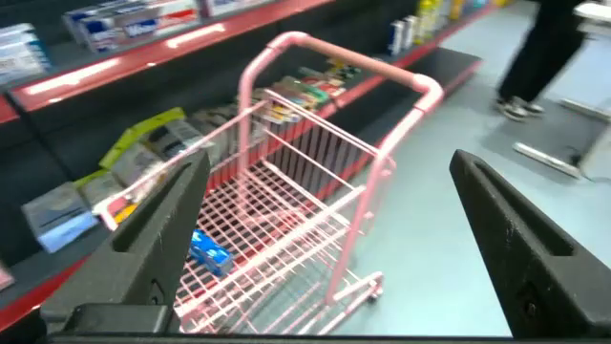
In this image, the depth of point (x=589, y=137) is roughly 183.7 cm.
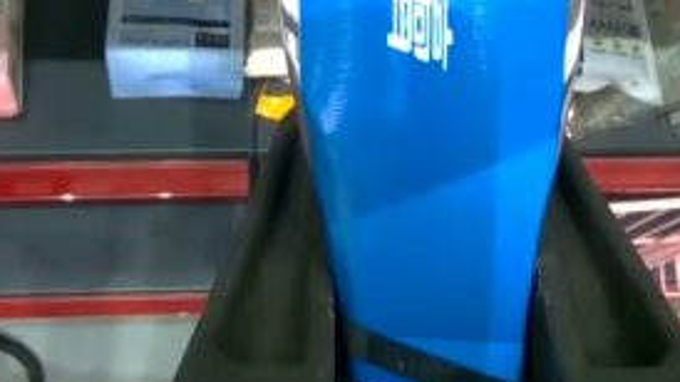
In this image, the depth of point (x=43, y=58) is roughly 73.2 cm.
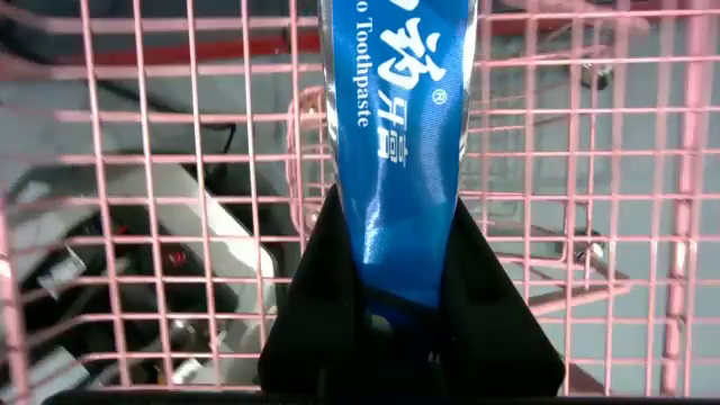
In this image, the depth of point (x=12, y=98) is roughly 81.7 cm.
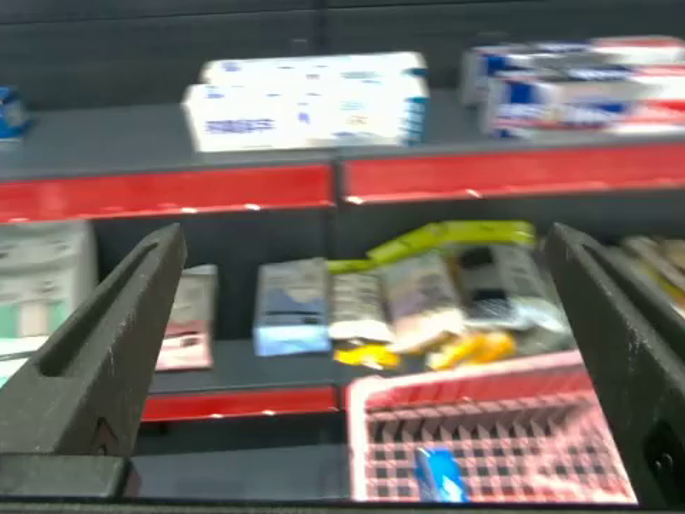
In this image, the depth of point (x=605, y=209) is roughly 89.1 cm.
